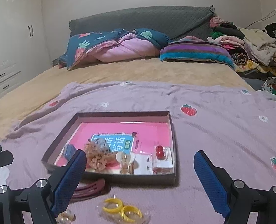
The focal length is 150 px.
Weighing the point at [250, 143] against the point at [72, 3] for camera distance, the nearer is the point at [250, 143].
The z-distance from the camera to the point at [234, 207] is 2 in.
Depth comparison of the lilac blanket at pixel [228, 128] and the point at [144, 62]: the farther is the point at [144, 62].
